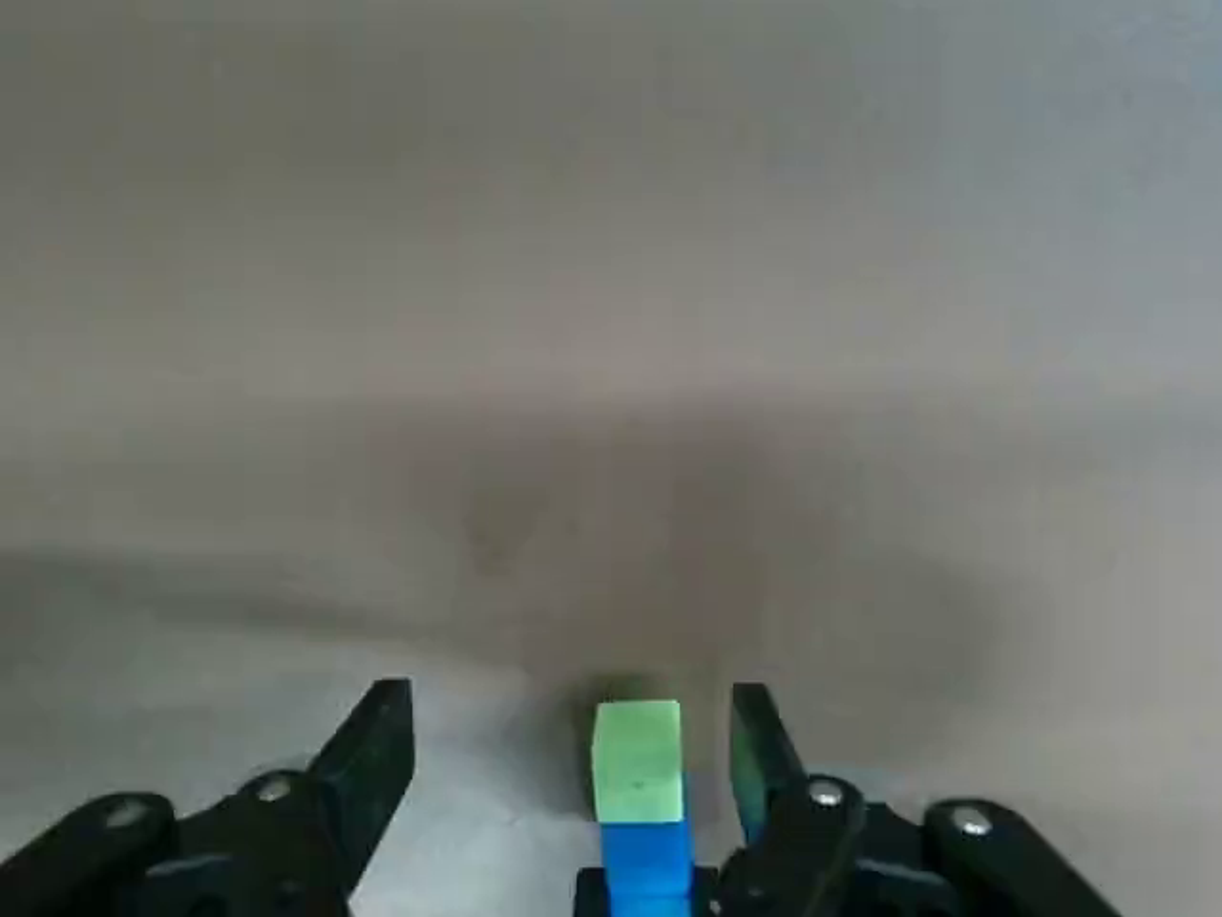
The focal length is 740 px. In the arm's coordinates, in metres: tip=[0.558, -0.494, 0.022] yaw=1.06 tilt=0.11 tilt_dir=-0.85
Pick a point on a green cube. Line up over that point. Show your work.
Green cube: pixel (634, 759)
Going straight down, the gripper lands at: (583, 664)
Gap right in the image ≈ 0.012 m
Gap up in the image ≈ -0.009 m
Image right, in the arm's axes = (cos(yaw), sin(yaw)) = (cos(1.06), sin(1.06)) = (0.489, 0.872)
Image up, in the arm's axes = (-sin(yaw), cos(yaw)) = (-0.872, 0.489)
Move = gap right · image right + gap up · image up = 0.012 · (0.489, 0.872) + (-0.009) · (-0.872, 0.489) = (0.014, 0.006) m
Target = tip + move = (0.558, -0.494) + (0.014, 0.006) = (0.572, -0.488) m
Length of the move = √(0.014² + 0.006²) = 0.015 m
Lined up before moving (within 0.02 m)? 0.015 < 0.02, so yes
